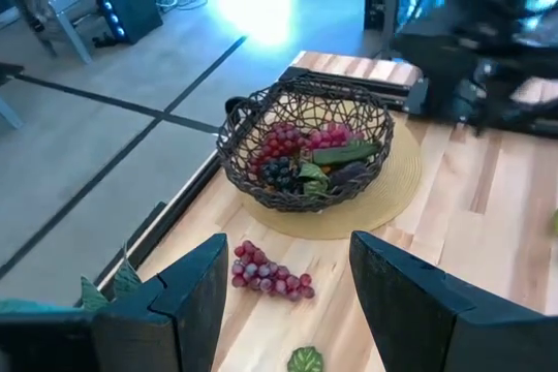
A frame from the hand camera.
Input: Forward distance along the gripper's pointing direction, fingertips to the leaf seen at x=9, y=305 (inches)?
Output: The leaf seen at x=9, y=305 is 7.1 inches ahead.
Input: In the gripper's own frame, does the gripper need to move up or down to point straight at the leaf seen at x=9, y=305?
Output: Shift down.
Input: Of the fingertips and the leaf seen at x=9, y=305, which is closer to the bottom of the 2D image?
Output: The leaf seen at x=9, y=305 is nearer the bottom of the 2D image than the fingertips.
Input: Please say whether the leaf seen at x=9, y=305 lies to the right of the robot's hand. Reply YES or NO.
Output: NO.
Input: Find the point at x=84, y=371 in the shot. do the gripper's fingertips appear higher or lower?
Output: In the shot, the gripper's fingertips appear higher than the point at x=84, y=371.
